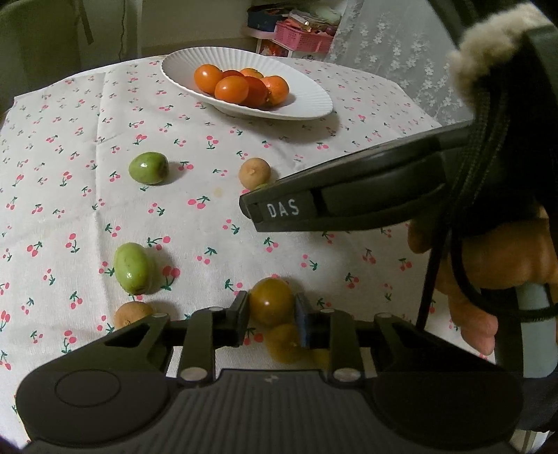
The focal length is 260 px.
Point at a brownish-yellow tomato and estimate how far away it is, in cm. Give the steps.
Position in the image: (270, 300)
Edge pixels: (270, 277), (275, 327)
Size in the image = sqrt((275 - 270)**2 + (327 - 277)**2) = 50 px
True size ~ 2.9 cm
Depth = focal length * true size / size in the image = 260 * 2.9 / 50 = 15.1 cm
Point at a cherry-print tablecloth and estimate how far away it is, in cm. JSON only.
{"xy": [195, 216], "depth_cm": 19.3}
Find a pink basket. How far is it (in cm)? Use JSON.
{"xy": [303, 37], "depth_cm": 90.4}
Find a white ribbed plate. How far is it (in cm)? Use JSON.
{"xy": [306, 94], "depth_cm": 30.3}
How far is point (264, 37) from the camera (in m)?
1.012
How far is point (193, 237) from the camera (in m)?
0.183
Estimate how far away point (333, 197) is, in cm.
7.6
